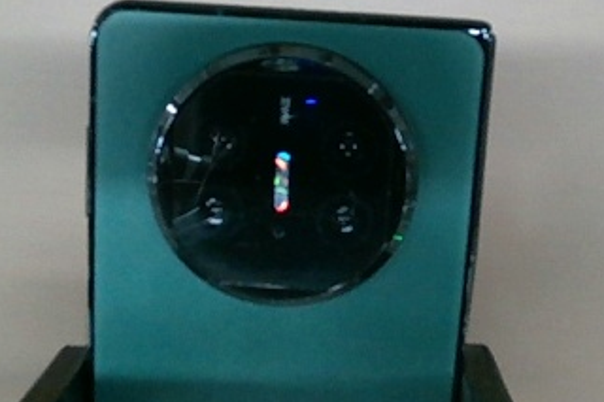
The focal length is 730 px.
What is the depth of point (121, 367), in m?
0.135
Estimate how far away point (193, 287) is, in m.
0.132
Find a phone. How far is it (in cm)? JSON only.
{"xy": [285, 155], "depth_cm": 12.6}
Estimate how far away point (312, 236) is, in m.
0.128
